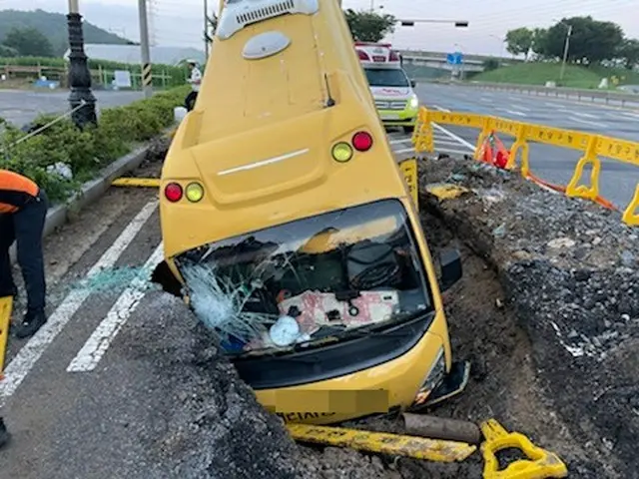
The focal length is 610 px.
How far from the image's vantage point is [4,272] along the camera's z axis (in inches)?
203

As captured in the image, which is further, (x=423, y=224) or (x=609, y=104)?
(x=609, y=104)

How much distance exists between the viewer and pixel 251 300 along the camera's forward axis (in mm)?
3789

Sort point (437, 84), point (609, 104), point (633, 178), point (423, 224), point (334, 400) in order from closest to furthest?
1. point (334, 400)
2. point (423, 224)
3. point (633, 178)
4. point (609, 104)
5. point (437, 84)

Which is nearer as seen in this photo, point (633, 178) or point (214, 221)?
point (214, 221)

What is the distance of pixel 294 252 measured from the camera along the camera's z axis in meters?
3.74

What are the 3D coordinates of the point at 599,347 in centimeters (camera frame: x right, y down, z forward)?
(192, 74, 421)

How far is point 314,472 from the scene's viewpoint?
322cm

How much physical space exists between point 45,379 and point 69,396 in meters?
0.32

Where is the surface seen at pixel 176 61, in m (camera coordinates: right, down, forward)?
(-13.71, -17.06, 58.78)

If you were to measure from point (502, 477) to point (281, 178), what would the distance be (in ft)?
6.85

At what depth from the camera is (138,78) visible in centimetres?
4562

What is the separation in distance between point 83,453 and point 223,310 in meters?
1.11

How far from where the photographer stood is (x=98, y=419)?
373 cm

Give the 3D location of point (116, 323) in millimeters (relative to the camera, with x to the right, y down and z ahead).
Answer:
(-1626, 675, 4914)

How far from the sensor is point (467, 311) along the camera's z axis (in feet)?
18.1

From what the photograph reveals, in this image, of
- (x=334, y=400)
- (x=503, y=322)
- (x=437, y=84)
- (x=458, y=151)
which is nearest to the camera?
(x=334, y=400)

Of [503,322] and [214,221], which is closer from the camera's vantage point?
[214,221]

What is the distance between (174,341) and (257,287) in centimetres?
110

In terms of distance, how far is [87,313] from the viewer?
16.8 ft

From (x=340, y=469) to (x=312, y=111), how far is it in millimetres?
2588

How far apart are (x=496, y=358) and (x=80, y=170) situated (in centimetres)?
691

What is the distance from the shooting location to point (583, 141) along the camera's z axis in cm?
844
